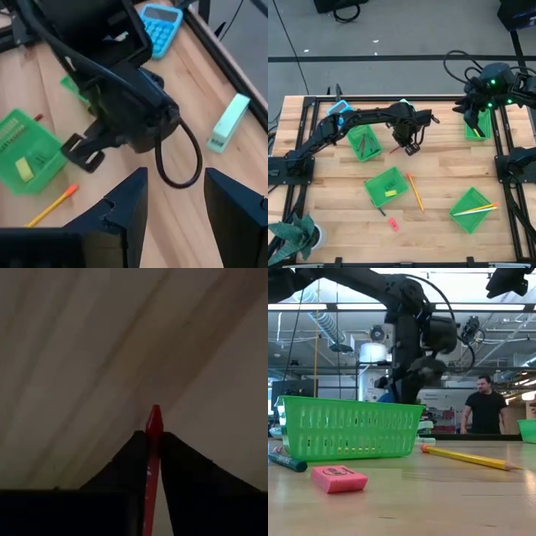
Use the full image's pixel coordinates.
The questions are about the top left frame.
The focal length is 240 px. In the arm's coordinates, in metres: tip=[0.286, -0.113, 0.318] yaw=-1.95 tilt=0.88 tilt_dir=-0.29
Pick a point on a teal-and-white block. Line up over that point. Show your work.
Teal-and-white block: pixel (228, 123)
Spot straight below the gripper: (182, 246)
Offset right in the image ≈ 0.091 m
Offset up in the image ≈ 0.193 m
Image right, in the arm's axes = (cos(yaw), sin(yaw)) = (cos(-1.95), sin(-1.95)) = (-0.370, -0.929)
Image up, in the arm's axes = (-sin(yaw), cos(yaw)) = (0.929, -0.370)
Move = offset right · image right + offset up · image up = 0.091 · (-0.370, -0.929) + 0.193 · (0.929, -0.370) = (0.146, -0.156) m
Target = tip + move = (0.286, -0.113) + (0.146, -0.156) = (0.432, -0.269) m
Distance to move = √(0.146² + (-0.156)²) = 0.214 m
Lined up to begin with (within 0.02 m)? 0.214 ≥ 0.02, so no
